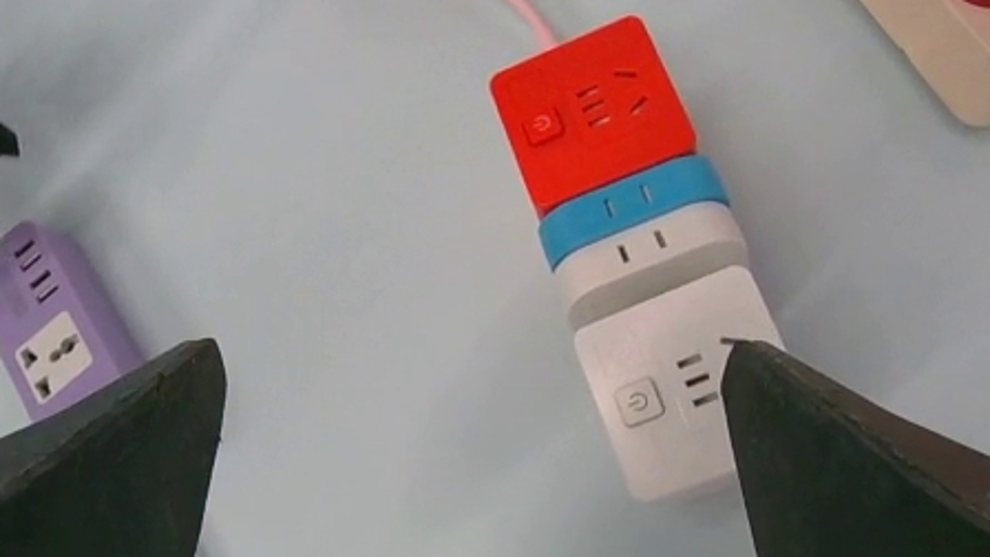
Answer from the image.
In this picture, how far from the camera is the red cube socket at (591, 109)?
12.5 in
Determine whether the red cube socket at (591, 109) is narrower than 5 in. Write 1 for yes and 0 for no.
1
